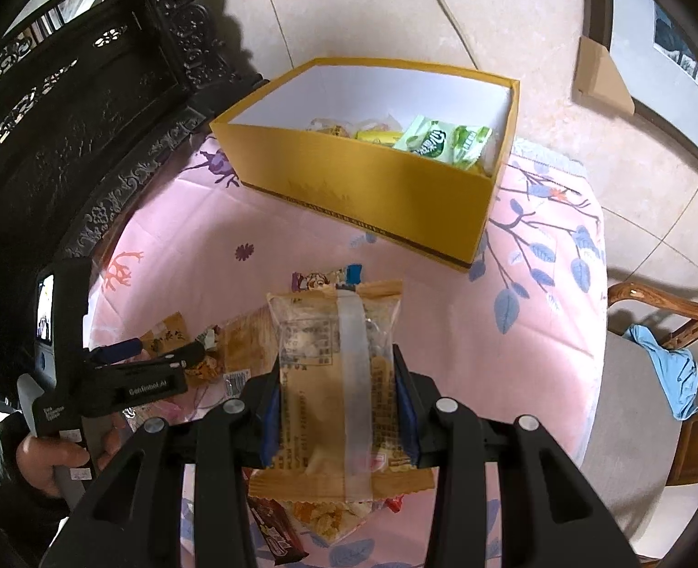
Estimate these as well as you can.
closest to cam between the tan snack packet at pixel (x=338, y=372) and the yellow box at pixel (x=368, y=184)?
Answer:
The nearer one is the tan snack packet.
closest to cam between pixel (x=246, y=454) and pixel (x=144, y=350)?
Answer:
The nearer one is pixel (x=246, y=454).
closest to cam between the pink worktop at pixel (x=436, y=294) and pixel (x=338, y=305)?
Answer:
The nearer one is pixel (x=338, y=305).
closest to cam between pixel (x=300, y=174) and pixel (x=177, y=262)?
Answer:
The nearer one is pixel (x=300, y=174).
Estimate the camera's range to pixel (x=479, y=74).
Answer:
Estimated at 25.2cm.
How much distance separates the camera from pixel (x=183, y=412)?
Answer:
Approximately 23.4cm.
